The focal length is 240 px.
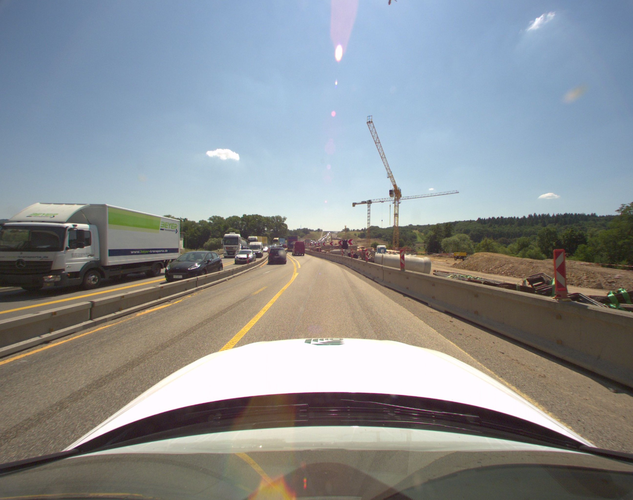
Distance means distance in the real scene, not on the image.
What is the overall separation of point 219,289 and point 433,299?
24.3 ft

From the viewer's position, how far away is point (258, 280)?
11772mm

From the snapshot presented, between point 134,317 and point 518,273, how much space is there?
23632mm

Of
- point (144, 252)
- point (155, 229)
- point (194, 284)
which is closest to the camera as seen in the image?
point (194, 284)

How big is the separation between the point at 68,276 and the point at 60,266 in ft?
1.53

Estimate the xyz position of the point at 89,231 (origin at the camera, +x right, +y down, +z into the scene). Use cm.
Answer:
(-880, -63, 902)

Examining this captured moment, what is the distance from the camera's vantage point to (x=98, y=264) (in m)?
9.57

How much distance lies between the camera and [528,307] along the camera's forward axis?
3.66 m

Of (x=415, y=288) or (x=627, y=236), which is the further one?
(x=627, y=236)

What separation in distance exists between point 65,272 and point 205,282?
4.94 metres

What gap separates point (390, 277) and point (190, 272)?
9057 mm

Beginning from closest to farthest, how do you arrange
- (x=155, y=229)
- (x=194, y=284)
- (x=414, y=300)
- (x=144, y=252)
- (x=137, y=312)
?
(x=137, y=312)
(x=414, y=300)
(x=194, y=284)
(x=144, y=252)
(x=155, y=229)

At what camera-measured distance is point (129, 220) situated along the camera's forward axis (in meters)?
11.2

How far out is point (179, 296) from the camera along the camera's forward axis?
7.57m

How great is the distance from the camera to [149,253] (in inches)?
500

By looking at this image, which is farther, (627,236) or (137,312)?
(627,236)

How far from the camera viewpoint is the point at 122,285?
10.4 m

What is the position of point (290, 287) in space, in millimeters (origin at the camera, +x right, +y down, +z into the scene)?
(-1226, 1538, 9567)

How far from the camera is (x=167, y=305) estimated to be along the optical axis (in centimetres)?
650

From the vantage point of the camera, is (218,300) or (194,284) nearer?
(218,300)

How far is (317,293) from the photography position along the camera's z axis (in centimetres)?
828

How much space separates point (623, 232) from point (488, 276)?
104458 millimetres

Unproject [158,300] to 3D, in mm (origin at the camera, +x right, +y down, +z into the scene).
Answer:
(-4534, 1440, 6621)
